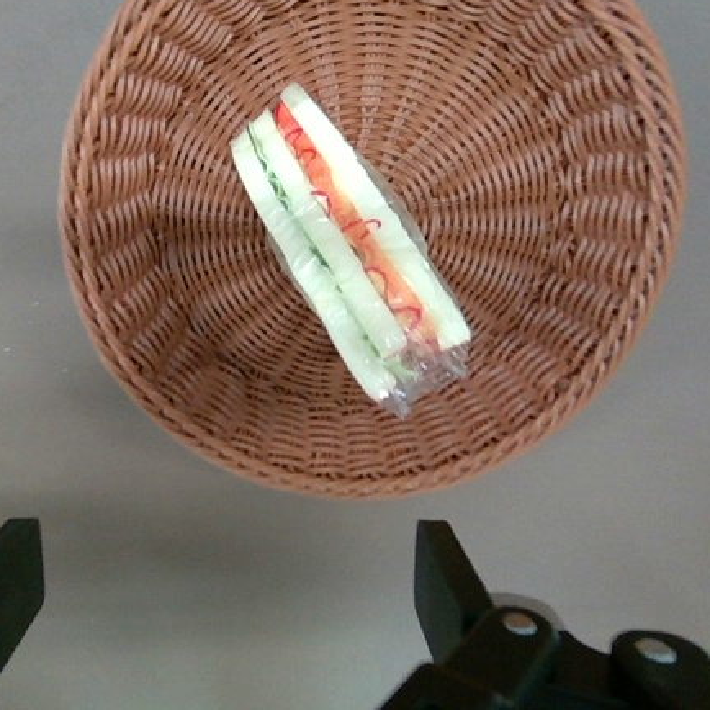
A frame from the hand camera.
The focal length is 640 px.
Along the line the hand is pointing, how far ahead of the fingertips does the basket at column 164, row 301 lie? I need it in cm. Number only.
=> 19.6
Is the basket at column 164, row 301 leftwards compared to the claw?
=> Yes.
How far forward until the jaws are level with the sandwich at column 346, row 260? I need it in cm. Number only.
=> 10.3
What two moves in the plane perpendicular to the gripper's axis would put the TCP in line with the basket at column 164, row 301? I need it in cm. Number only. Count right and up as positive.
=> [-5.1, 3.4]
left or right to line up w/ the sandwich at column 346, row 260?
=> right
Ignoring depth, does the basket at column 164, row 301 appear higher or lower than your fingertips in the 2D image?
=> Higher.
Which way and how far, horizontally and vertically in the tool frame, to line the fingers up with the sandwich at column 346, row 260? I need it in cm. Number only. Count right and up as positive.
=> [3.9, 6.2]
